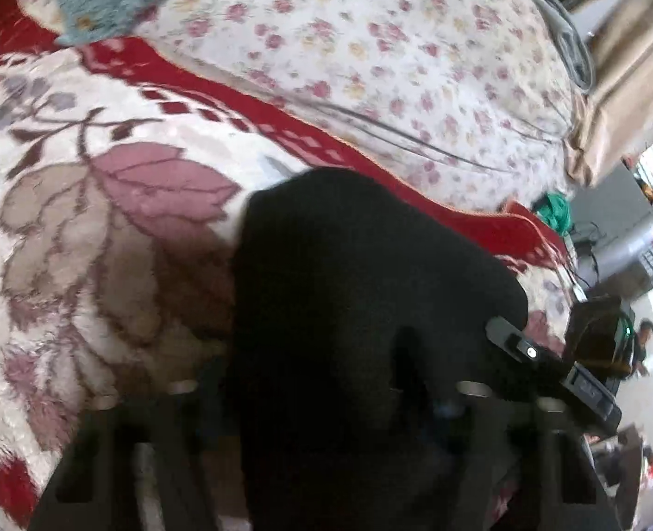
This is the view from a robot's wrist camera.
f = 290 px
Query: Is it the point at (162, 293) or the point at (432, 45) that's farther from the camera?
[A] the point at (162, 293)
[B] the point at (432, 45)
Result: B
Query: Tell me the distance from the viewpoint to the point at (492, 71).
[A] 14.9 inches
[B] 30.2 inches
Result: A
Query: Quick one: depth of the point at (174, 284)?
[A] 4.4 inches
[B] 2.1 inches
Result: A
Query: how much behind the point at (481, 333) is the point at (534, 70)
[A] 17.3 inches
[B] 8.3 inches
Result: B
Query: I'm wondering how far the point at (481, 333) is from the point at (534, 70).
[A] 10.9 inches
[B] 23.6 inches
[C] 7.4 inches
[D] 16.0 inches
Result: B
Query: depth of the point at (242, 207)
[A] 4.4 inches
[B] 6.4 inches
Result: B
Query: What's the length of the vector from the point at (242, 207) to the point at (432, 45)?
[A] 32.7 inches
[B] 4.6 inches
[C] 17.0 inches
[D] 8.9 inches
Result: C
